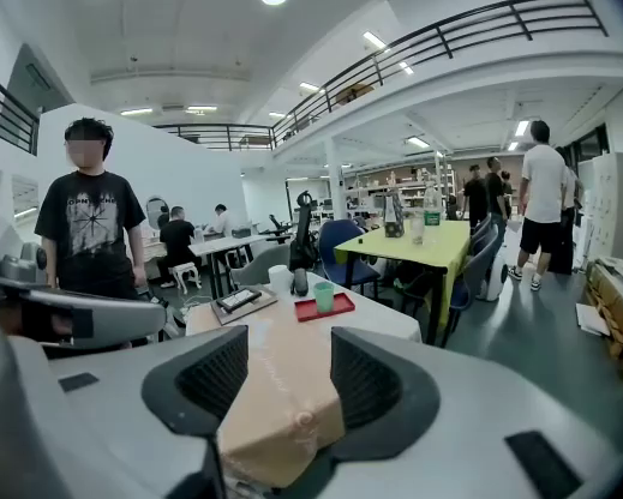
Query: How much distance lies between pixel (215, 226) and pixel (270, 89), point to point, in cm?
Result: 412.3 centimetres
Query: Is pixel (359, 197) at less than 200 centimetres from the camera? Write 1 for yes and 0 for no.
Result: 0
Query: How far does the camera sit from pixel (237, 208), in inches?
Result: 124.6 inches
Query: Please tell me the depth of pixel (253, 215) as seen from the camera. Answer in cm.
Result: 543.1 centimetres
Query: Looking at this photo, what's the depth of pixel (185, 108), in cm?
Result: 366.4 centimetres
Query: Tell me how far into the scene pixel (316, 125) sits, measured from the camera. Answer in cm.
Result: 353.0 centimetres
